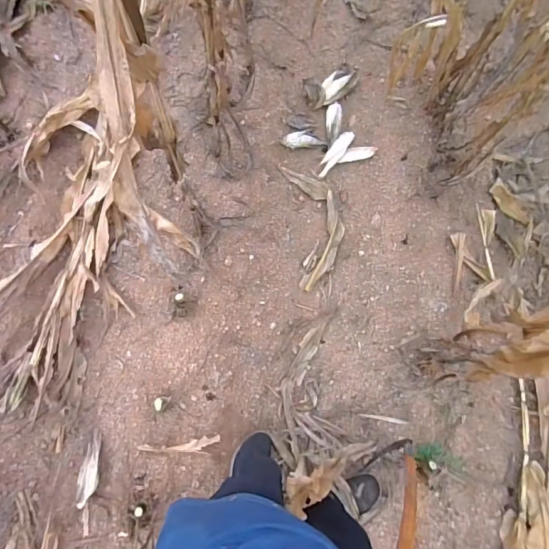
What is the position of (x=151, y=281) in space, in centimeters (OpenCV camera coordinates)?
(-44.2, 2.4, 143.9)

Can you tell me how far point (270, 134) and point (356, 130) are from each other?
0.393 m

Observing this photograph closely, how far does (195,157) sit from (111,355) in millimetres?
788

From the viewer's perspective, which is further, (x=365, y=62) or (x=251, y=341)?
(x=365, y=62)

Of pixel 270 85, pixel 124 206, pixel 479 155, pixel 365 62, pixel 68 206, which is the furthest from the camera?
pixel 365 62

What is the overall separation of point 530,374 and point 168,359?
39.73 inches

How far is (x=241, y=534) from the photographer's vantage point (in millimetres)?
468

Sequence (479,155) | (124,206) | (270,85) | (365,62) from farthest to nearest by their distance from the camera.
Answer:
1. (365,62)
2. (270,85)
3. (479,155)
4. (124,206)

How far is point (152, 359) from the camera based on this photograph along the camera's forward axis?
4.402 ft

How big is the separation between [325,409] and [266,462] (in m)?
0.269

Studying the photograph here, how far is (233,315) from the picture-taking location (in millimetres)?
1395

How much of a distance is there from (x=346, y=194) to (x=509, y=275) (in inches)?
25.65

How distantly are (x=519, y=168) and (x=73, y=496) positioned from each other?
6.797 feet

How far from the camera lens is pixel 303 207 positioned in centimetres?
163.3

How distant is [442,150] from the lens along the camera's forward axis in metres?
1.479

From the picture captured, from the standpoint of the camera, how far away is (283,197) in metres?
1.596

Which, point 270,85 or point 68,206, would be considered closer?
point 68,206

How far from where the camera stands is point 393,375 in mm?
1406

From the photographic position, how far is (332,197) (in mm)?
1610

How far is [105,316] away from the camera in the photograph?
1.404 metres

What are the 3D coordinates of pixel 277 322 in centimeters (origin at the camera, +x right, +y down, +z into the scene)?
(1.1, 17.6, 148.6)

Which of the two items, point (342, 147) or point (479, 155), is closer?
point (479, 155)

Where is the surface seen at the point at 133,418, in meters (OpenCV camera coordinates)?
(-0.451, 0.458, 1.287)
